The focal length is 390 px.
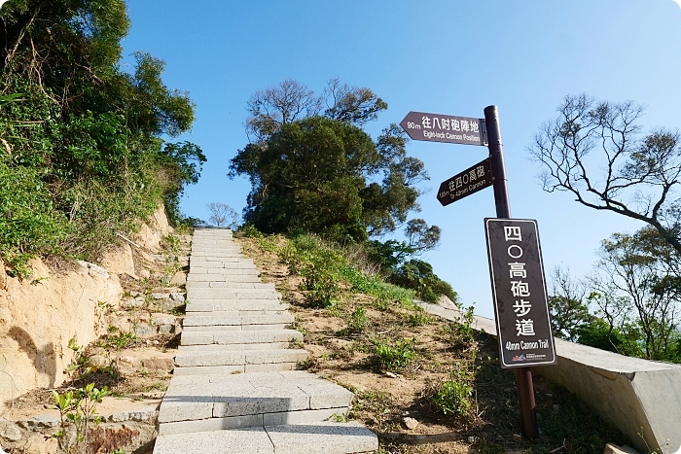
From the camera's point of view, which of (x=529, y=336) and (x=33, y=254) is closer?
(x=529, y=336)

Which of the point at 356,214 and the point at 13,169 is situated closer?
the point at 13,169

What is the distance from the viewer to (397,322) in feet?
18.4

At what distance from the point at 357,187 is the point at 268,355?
11.2m

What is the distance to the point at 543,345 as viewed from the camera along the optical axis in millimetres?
2959

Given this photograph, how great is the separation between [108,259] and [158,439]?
12.6ft

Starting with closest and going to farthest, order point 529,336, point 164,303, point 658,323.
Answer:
point 529,336
point 164,303
point 658,323

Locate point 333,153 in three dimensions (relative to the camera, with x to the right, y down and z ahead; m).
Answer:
(-0.27, -2.72, 14.29)

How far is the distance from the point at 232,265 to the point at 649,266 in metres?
14.7

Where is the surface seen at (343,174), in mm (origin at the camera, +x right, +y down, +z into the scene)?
(127, -1964, 14500)

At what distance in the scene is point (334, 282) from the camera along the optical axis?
6.79 meters

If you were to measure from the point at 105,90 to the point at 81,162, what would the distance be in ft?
6.47

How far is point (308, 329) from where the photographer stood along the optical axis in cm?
543

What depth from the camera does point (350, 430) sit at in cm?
294

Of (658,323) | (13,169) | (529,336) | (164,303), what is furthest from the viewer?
(658,323)

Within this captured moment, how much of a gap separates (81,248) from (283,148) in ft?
33.2

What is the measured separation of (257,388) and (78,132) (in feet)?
19.4

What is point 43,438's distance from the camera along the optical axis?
2.70 meters

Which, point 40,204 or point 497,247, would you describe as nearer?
point 497,247

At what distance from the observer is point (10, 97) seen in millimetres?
3908

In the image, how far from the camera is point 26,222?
373cm

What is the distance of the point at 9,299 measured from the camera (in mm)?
3277

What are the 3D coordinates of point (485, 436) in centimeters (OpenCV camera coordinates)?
(111, 159, 295)
